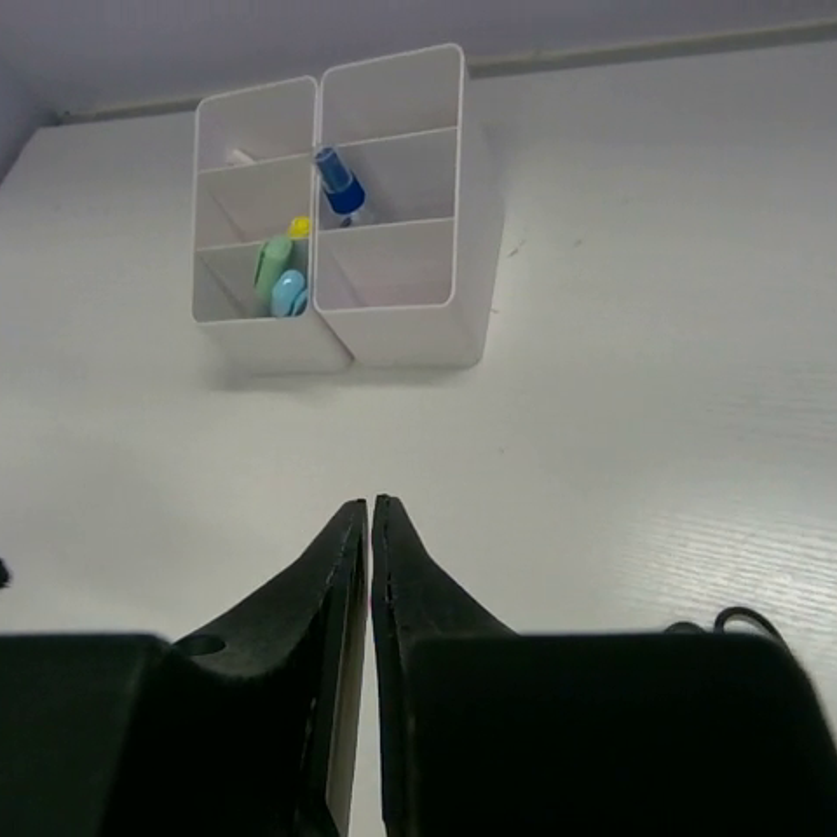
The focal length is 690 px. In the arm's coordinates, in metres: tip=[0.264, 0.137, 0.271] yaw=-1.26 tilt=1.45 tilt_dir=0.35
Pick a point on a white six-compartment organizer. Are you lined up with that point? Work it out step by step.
White six-compartment organizer: pixel (401, 286)
Spot straight below the gripper: (559, 708)
Error right in the picture: about -0.061 m
Error up in the picture: about 0.260 m
Picture right, in the arm's axes = (cos(yaw), sin(yaw)) = (cos(-1.26), sin(-1.26)) = (0.306, -0.952)
Picture up, in the arm's axes = (-sin(yaw), cos(yaw)) = (0.952, 0.306)
Move = error right * picture right + error up * picture up = -0.061 * (0.306, -0.952) + 0.260 * (0.952, 0.306) = (0.229, 0.138) m
Target = tip + move = (0.264, 0.137) + (0.229, 0.138) = (0.493, 0.275) m
Distance to move = sqrt(0.229^2 + 0.138^2) = 0.267 m
Lined up (within 0.02 m)? 0.267 >= 0.02, so no
